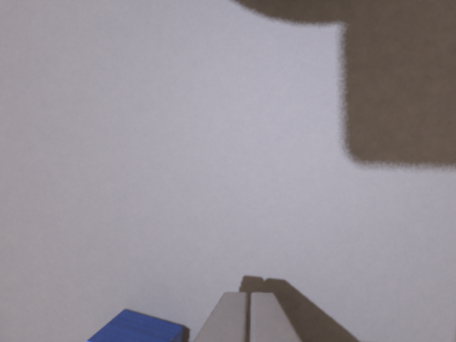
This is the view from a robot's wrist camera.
In order to align with point (x=93, y=84), should the arm translate left or right?

Left

How far does the hand have to reach forward to get level with point (x=401, y=109)? (in centimeters) Roughly is fine.

3 centimetres

Tell me the distance from the viewpoint to point (x=440, y=197). (in centimeters) Roughly is fine.

12 centimetres

Measured only along the gripper's pointing direction, how far away from the fingertips is point (x=93, y=84)? (in centimeters) Roughly is fine.

5 centimetres

